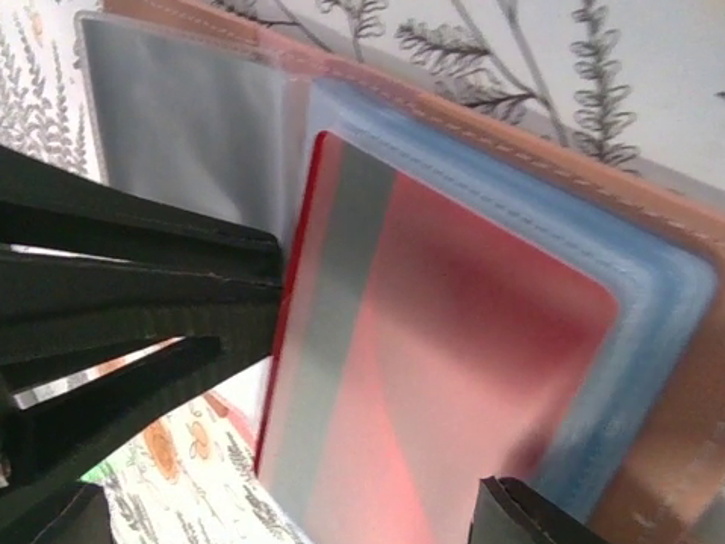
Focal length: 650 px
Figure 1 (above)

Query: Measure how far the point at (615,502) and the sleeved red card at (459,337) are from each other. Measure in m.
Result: Close to 0.031 m.
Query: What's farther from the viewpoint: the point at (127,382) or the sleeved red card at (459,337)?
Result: The point at (127,382).
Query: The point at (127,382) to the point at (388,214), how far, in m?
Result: I get 0.067 m.
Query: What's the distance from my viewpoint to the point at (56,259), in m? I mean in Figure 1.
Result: About 0.104 m from the camera.
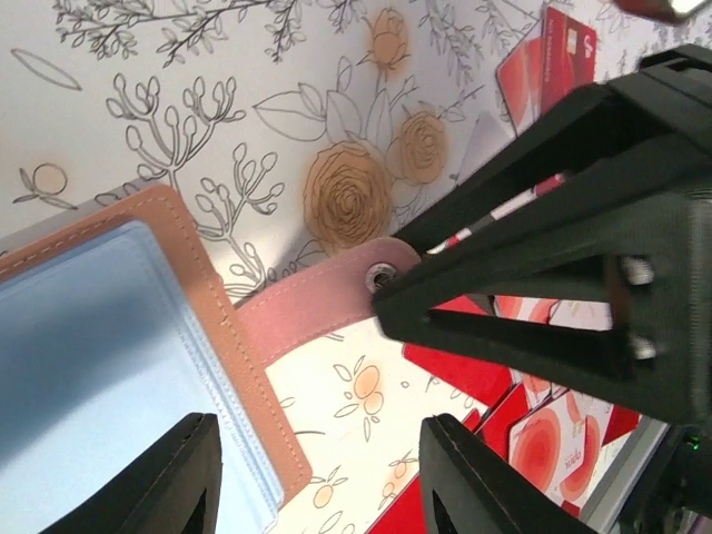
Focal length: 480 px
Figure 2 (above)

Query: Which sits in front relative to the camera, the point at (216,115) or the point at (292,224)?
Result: That would be the point at (216,115).
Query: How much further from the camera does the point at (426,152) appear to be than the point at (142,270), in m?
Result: Looks like 0.075 m.
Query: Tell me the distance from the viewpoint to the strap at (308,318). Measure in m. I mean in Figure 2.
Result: 0.145 m from the camera.
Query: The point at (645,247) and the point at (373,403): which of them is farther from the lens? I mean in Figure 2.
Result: The point at (373,403) is farther.
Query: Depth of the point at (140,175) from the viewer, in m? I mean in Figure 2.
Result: 0.113 m from the camera.
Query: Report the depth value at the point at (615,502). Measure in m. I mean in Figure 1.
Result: I'd estimate 0.093 m.
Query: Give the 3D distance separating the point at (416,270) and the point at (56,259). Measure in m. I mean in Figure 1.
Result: Just about 0.059 m.
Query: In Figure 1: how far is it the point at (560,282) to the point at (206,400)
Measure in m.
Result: It's about 0.138 m.
